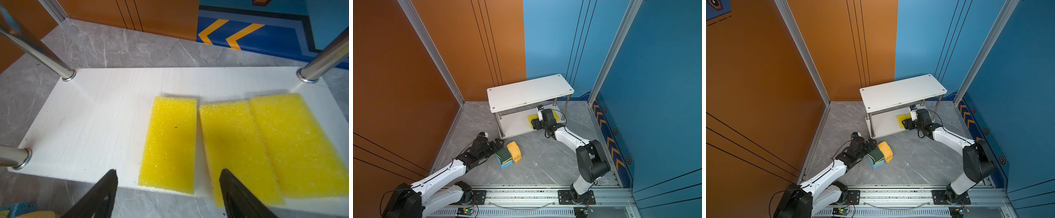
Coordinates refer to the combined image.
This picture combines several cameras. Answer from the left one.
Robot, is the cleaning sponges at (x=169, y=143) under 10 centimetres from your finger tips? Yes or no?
Yes

